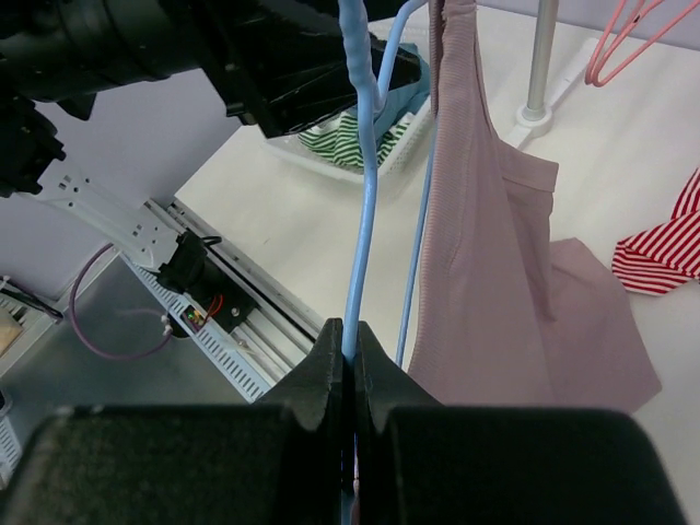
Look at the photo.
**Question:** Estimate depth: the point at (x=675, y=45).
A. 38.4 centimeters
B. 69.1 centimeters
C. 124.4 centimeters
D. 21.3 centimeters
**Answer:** B. 69.1 centimeters

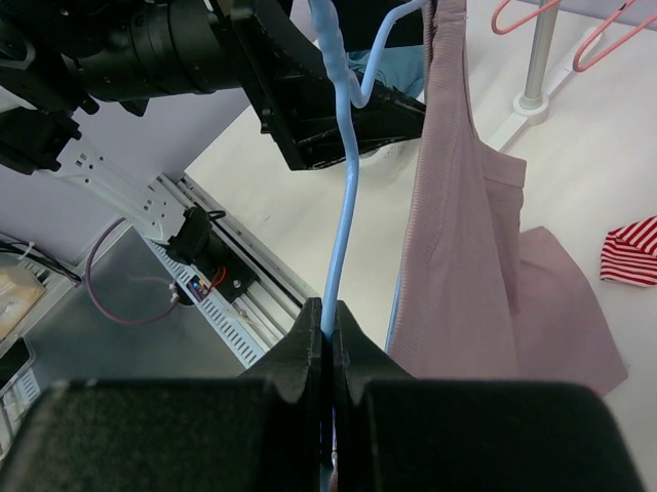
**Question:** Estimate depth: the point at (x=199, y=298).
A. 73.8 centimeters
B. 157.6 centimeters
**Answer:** A. 73.8 centimeters

